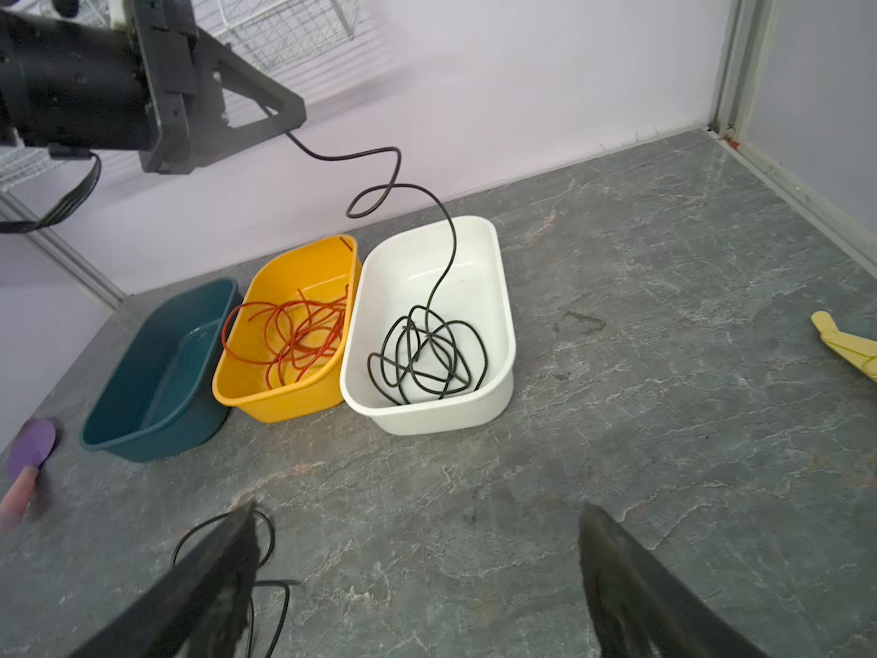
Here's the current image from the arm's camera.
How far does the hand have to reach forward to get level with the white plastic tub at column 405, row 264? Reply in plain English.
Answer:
Counting only the direction the gripper points, the white plastic tub at column 405, row 264 is ahead of the jaw tips by 0.401 m.
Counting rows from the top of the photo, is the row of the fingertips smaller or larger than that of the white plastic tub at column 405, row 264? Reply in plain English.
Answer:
The row number is larger for the fingertips.
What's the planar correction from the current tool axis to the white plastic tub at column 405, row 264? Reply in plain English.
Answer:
The alignment correction needed for the white plastic tub at column 405, row 264 in the gripper's own frame is 0.010 m left and 0.073 m down.
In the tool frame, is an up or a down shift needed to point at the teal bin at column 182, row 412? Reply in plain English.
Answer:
In the end effector's frame, pointing straight at the teal bin at column 182, row 412 requires the gripper to move down.
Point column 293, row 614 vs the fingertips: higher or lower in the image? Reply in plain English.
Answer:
Point column 293, row 614 is lower in the image.
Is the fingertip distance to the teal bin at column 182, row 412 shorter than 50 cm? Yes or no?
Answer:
Yes
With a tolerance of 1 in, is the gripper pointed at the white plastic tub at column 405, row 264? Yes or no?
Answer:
No
